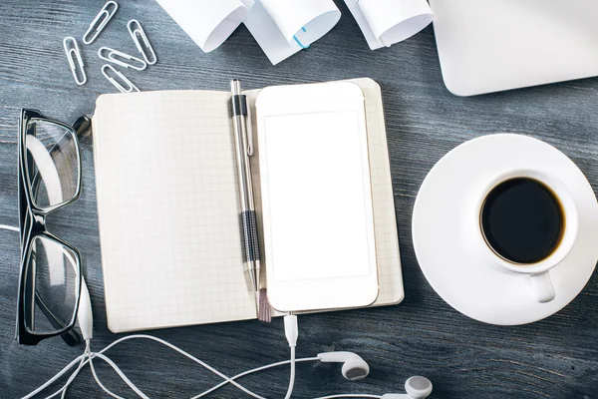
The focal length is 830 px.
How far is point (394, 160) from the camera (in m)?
0.538
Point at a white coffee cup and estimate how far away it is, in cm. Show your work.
Pixel: (544, 264)
Opposite edges: (507, 171), (547, 301)
Size in pixels = sqrt((547 - 507)^2 + (301 - 171)^2) = 136 px
Actual size: about 7.6 cm
Depth = focal length * actual size / size in pixels = 830 * 7.6 / 136 = 46.4 cm
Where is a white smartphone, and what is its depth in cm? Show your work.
Pixel: (316, 198)
Opposite edges: (310, 84), (324, 307)
Size in pixels = sqrt((324 - 310)^2 + (307 - 84)^2) = 223 px
Actual size: about 13.9 cm
Depth = focal length * actual size / size in pixels = 830 * 13.9 / 223 = 51.7 cm
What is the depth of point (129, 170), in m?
0.520
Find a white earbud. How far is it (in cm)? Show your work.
Pixel: (349, 364)
Opposite edges: (319, 353), (369, 373)
Size in pixels = sqrt((369 - 319)^2 + (373 - 353)^2) = 54 px
Actual size: about 3.3 cm
Depth = focal length * actual size / size in pixels = 830 * 3.3 / 54 = 50.7 cm
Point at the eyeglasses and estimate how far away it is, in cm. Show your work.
Pixel: (38, 243)
Opposite edges: (44, 116), (48, 337)
Size in pixels = sqrt((48 - 44)^2 + (337 - 116)^2) = 221 px
Actual size: about 13.9 cm
Depth = focal length * actual size / size in pixels = 830 * 13.9 / 221 = 52.2 cm
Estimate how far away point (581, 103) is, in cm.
53.5
